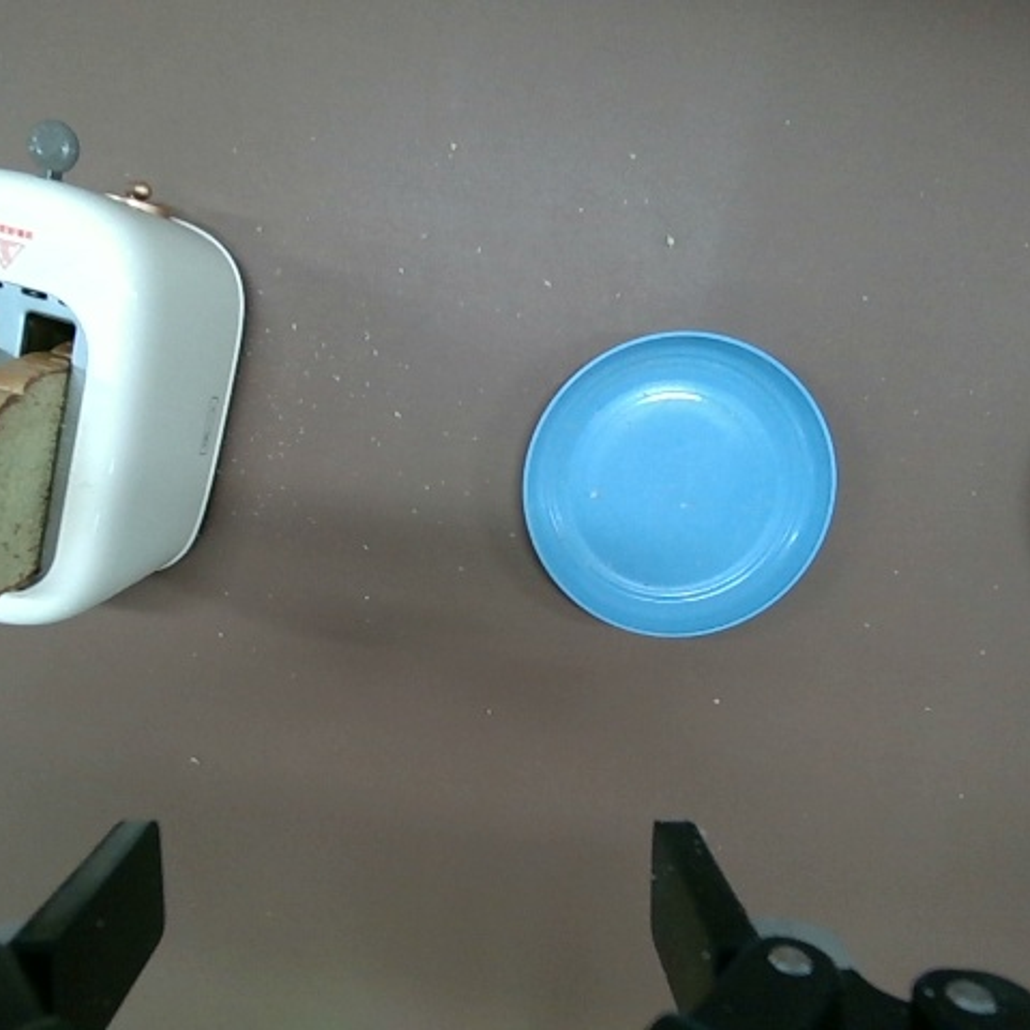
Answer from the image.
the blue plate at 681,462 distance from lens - 54.2 cm
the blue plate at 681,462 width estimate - 19.6 cm
